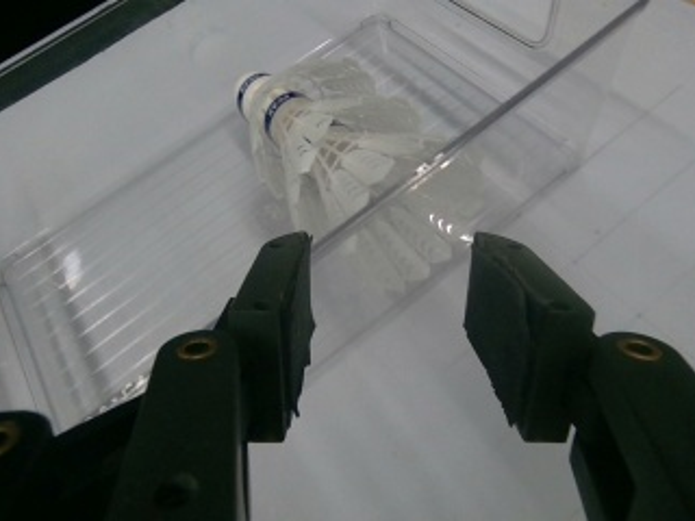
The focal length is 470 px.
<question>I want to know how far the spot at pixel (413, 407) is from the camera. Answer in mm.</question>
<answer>173</answer>
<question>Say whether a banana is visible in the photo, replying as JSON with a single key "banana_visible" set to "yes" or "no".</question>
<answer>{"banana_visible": "no"}</answer>
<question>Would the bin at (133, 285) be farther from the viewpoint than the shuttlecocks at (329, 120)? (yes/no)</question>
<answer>yes</answer>
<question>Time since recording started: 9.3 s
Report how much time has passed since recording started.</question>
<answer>9.3 s</answer>
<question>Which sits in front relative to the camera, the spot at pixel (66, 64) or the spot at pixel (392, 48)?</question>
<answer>spot at pixel (392, 48)</answer>
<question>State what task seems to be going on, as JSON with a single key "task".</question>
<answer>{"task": "using a gripper to handle shuttlecocks in a clear plastic container"}</answer>
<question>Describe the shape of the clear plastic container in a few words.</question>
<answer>Rectangular, open-topped box</answer>
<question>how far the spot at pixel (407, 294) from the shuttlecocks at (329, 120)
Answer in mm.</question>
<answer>75</answer>
